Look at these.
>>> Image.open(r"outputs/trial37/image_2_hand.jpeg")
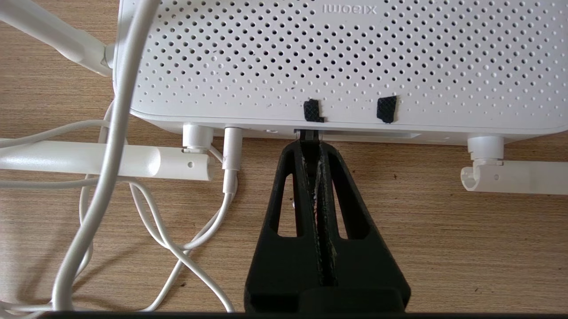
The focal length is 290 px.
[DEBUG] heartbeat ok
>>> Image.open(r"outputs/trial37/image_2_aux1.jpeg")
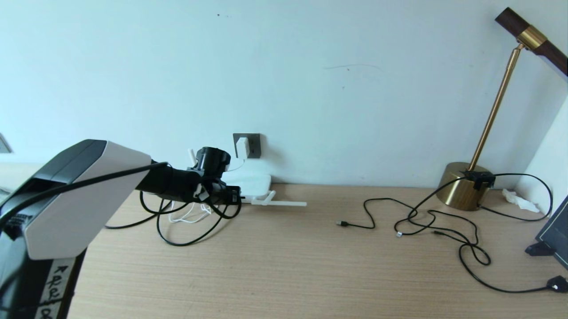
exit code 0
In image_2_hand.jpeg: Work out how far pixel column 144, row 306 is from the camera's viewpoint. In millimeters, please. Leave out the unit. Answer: 147
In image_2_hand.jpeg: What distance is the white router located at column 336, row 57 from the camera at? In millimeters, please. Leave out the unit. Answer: 118
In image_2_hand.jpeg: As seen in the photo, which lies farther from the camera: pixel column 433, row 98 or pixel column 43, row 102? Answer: pixel column 43, row 102
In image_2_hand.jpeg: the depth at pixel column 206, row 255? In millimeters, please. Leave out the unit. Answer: 148
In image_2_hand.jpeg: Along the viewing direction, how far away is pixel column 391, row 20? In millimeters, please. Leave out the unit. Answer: 117
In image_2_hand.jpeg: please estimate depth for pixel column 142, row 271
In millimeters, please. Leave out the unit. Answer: 148
